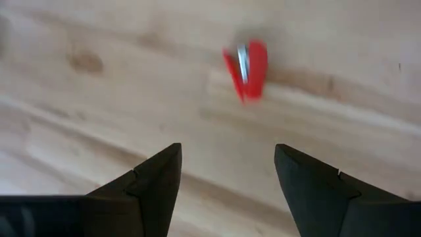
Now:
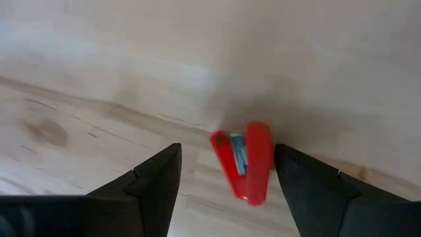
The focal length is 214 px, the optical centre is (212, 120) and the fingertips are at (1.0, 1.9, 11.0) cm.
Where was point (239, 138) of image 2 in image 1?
[245, 49]
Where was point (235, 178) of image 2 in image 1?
[240, 81]
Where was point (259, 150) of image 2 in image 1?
[257, 65]
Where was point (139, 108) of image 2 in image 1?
[165, 37]
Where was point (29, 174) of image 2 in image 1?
[68, 101]
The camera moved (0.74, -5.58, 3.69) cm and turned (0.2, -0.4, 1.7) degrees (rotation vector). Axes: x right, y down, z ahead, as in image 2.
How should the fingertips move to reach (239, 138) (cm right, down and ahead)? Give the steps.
Match in image 1: (245, 49)
Lens distortion: small
Without the rotation = (245, 49) rotated by (-0.2, 0.4, -1.7) degrees = (244, 49)
Disparity in y = 49 − 138 = -89 px
Pixels from centre = 49 − 120 = -71 px
Depth = (focal length × move down − pixels from centre × move ahead) ÷ disparity = (214 × (-5.58) − (-71) × 3.69) ÷ (-89) = (-1194.12 − (-261.99)) ÷ (-89) = -932.13 ÷ (-89) = 10.5 cm
Right of the camera = (x − centre x) × depth ÷ focal length = (239 − 212) × 10.5 ÷ 214 = 1.3 cm
Down from the camera = (y − centre y) × depth ÷ focal length = (138 − 120) × 10.5 ÷ 214 = 0.9 cm
From the fingertips = (right, down, depth) − fingertips = (1.3, 0.9, 10.5) − (1.0, 1.9, 11.0) = (0.3, -1.0, -0.5) cm
Would the fingertips close on that exact spot? maybe
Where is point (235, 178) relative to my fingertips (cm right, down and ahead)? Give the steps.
Match in image 1: (240, 81)
Lens distortion: small
Without the rotation = (240, 81) rotated by (-0.2, 0.4, -1.7) degrees = (240, 81)
Disparity in y = 81 − 178 = -97 px
Pixels from centre = 81 − 120 = -39 px
Depth = (focal length × move down − pixels from centre × move ahead) ÷ disparity = (214 × (-5.58) − (-39) × 3.69) ÷ (-97) = (-1194.12 − (-143.91)) ÷ (-97) = -1050.21 ÷ (-97) = 10.8 cm
Right of the camera = (x − centre x) × depth ÷ focal length = (235 − 212) × 10.8 ÷ 214 = 1.2 cm
Down from the camera = (y − centre y) × depth ÷ focal length = (178 − 120) × 10.8 ÷ 214 = 2.9 cm
From the fingertips = (right, down, depth) − fingertips = (1.2, 2.9, 10.8) − (1.0, 1.9, 11.0) = (0.2, 1.0, -0.2) cm
Would the fingertips close on that exact spot? yes
